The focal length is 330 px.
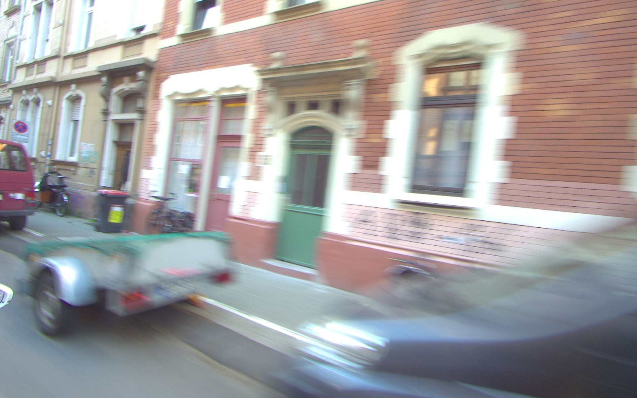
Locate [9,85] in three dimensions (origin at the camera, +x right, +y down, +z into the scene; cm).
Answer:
(-1382, -523, 1455)

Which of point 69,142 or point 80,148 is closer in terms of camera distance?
point 80,148

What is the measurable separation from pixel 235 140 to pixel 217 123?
0.74m

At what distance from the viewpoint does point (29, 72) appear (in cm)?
1338

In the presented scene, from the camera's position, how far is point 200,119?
8339 millimetres

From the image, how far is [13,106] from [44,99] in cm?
303

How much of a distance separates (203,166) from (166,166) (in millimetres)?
1690

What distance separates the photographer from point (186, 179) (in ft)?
29.1

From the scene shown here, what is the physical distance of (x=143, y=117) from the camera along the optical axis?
9162 millimetres

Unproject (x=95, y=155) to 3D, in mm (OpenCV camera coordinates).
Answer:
(-7175, -1600, 10440)

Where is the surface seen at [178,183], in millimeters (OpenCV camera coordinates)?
(-3863, -650, 8950)

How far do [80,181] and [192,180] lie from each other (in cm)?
530

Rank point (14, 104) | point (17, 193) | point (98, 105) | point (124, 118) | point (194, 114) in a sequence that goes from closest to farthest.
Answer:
point (17, 193) → point (194, 114) → point (124, 118) → point (98, 105) → point (14, 104)

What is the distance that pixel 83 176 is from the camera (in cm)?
1072

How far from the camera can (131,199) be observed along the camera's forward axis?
9184 millimetres

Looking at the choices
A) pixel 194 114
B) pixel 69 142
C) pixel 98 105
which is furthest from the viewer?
pixel 69 142

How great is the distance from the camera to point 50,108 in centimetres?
1200

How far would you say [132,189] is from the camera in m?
9.15

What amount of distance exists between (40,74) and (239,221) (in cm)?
1214

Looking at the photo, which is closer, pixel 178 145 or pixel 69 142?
pixel 178 145

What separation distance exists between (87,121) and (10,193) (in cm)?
481

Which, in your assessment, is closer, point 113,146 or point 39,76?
point 113,146

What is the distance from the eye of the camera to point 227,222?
25.3 ft
